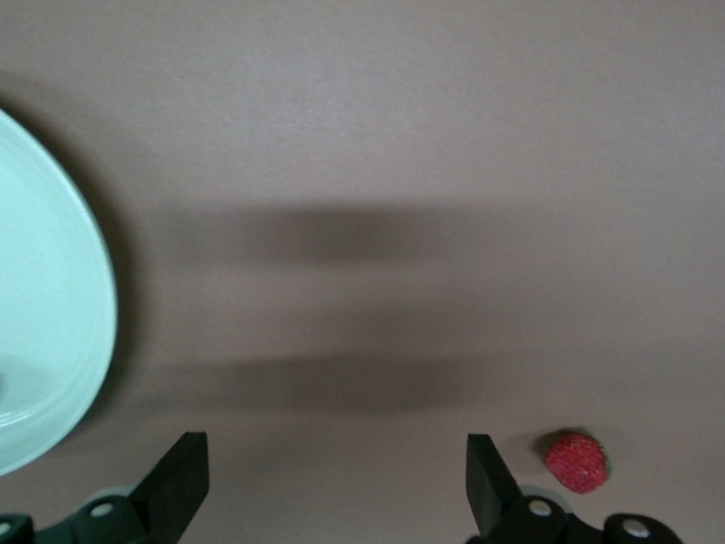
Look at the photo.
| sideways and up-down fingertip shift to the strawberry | Right 127 millimetres / down 46 millimetres. |
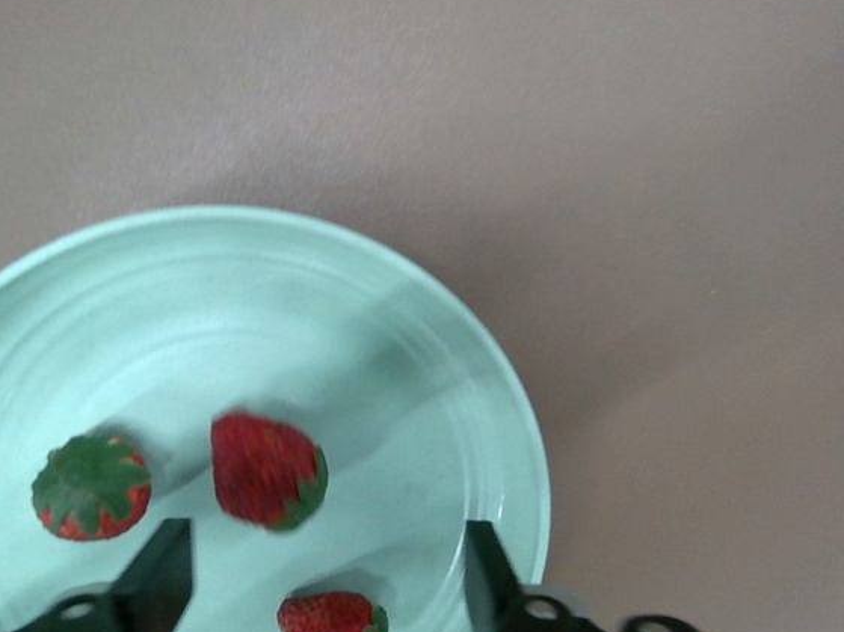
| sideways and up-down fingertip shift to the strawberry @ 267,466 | Left 19 millimetres / up 17 millimetres. |
